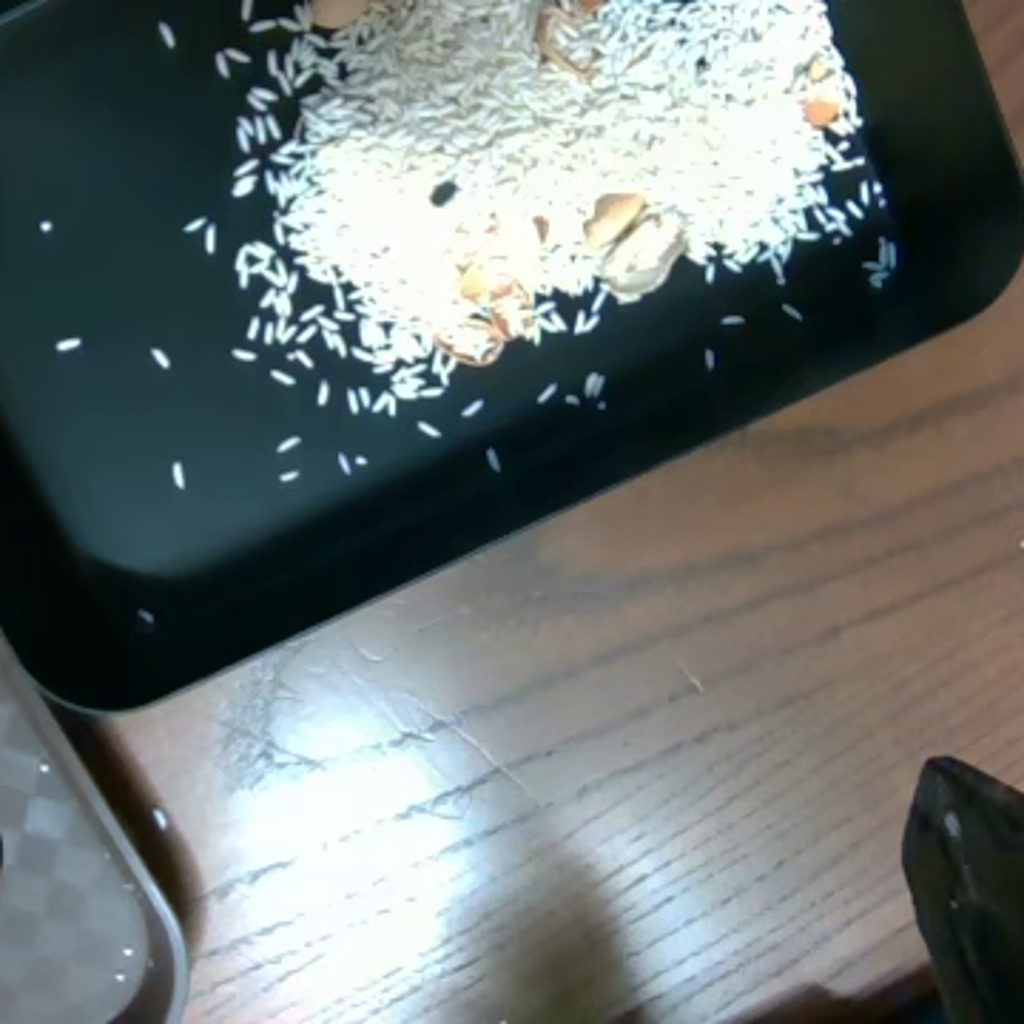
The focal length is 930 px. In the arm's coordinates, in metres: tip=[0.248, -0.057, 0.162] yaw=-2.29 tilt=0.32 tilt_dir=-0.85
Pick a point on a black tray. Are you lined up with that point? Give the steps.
Black tray: at (146, 578)
Going straight down, the gripper lands at: (411, 577)
Error right in the picture: about -0.076 m
Error up in the picture: about -0.006 m
Picture right, in the arm's axes = (cos(yaw), sin(yaw)) = (cos(-2.29), sin(-2.29)) = (-0.659, -0.752)
Picture up, in the arm's axes = (-sin(yaw), cos(yaw)) = (0.752, -0.659)
Move = error right * picture right + error up * picture up = -0.076 * (-0.659, -0.752) + (-0.006) * (0.752, -0.659) = (0.046, 0.061) m
Target = tip + move = (0.248, -0.057) + (0.046, 0.061) = (0.294, 0.004) m
Length of the move = sqrt(0.046^2 + 0.061^2) = 0.076 m
Lined up (within 0.02 m)? 0.076 >= 0.02, so no
